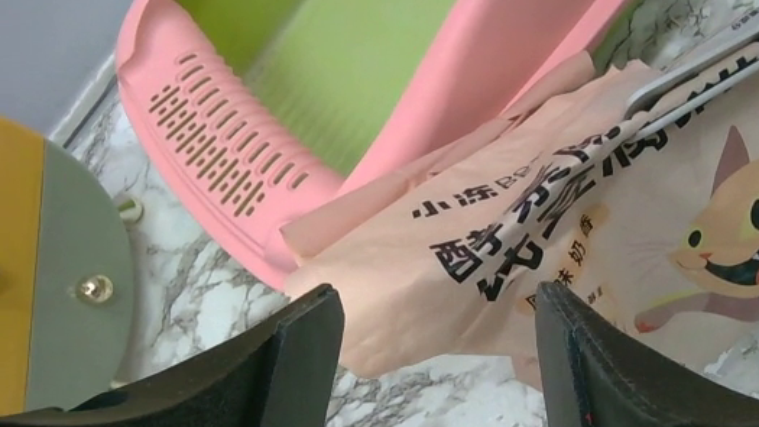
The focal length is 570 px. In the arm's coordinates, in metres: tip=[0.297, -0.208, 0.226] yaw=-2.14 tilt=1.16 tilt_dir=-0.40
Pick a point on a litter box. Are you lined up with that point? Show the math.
Litter box: pixel (326, 25)
Where the gripper would land if lowered vertically: (482, 308)
Gap right in the picture: about -0.183 m
Gap up in the picture: about 0.246 m
Picture right, in the arm's axes = (cos(yaw), sin(yaw)) = (cos(-2.14), sin(-2.14)) = (-0.539, -0.842)
Picture up, in the arm's axes = (-sin(yaw), cos(yaw)) = (0.842, -0.539)
Move = gap right * picture right + gap up * picture up = -0.183 * (-0.539, -0.842) + 0.246 * (0.842, -0.539) = (0.306, 0.021) m
Goal = tip + move = (0.297, -0.208) + (0.306, 0.021) = (0.603, -0.187) m
Distance to move = sqrt(0.306^2 + 0.021^2) = 0.307 m
Lined up (within 0.02 m)? 0.307 >= 0.02, so no
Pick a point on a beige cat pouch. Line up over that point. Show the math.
Beige cat pouch: pixel (688, 196)
Where the gripper would land if lowered vertically: (482, 308)
Gap right in the picture: about 0.067 m
Gap up in the picture: about 0.042 m
Picture right, in the arm's axes = (cos(yaw), sin(yaw)) = (cos(-2.14), sin(-2.14)) = (-0.539, -0.842)
Picture up, in the arm's axes = (-sin(yaw), cos(yaw)) = (0.842, -0.539)
Move = gap right * picture right + gap up * picture up = 0.067 * (-0.539, -0.842) + 0.042 * (0.842, -0.539) = (-0.001, -0.079) m
Goal = tip + move = (0.297, -0.208) + (-0.001, -0.079) = (0.296, -0.287) m
Distance to move = sqrt((-0.001)^2 + (-0.079)^2) = 0.079 m
Lined up to begin with (within 0.02 m)? 0.079 >= 0.02, so no
